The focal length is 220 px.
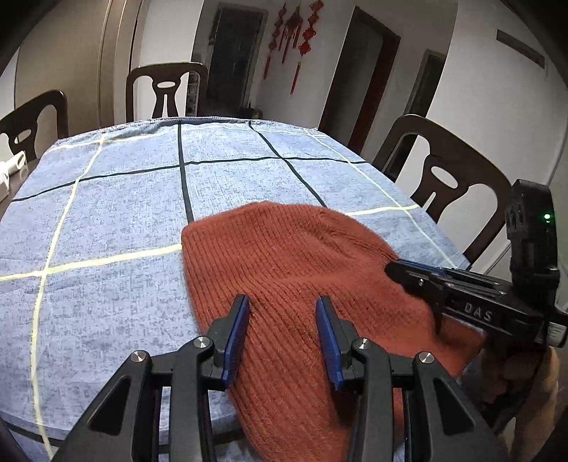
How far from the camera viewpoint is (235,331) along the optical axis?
9.1 cm

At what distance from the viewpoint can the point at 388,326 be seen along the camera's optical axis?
5.16 inches

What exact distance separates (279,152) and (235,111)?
11.476 feet

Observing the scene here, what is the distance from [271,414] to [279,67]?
129.01 inches

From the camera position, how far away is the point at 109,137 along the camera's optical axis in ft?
0.959

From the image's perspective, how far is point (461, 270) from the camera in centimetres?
16.0

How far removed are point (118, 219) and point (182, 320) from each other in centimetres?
13.6

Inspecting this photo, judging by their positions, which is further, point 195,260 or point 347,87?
point 347,87

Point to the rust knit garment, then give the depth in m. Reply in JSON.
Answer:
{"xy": [284, 256], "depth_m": 0.161}

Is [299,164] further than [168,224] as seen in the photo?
Yes

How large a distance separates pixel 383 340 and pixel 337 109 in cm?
324.3

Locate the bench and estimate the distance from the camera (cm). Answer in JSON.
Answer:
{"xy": [107, 199], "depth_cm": 19.8}

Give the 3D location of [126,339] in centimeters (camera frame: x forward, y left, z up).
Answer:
(11.1, 10.5, -6.4)

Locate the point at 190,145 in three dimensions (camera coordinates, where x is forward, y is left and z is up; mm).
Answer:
(322, 152, 167)

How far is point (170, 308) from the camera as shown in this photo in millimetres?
138

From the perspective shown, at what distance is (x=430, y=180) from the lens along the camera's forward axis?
17.83 inches

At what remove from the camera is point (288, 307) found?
0.127 m

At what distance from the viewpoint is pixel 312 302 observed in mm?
131

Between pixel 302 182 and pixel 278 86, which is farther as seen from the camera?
pixel 278 86
